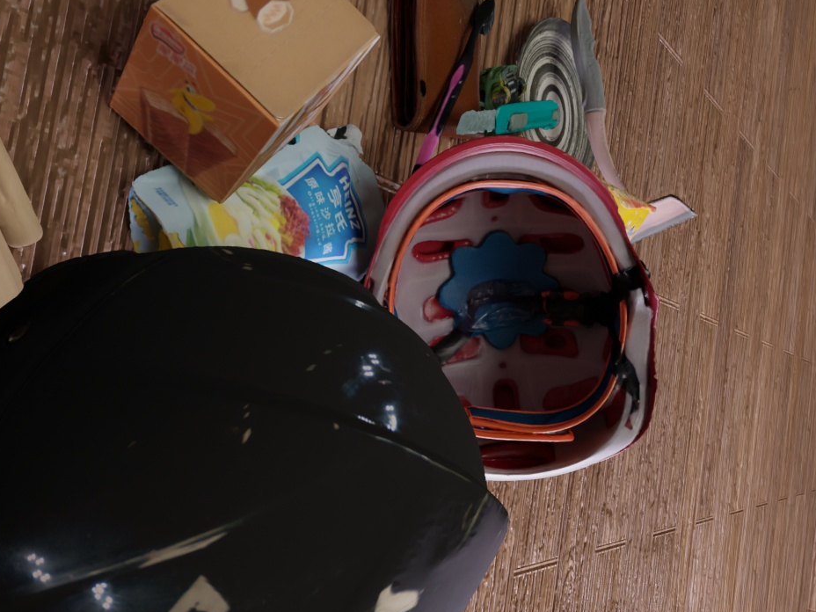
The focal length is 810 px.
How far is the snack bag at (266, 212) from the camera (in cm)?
51.3
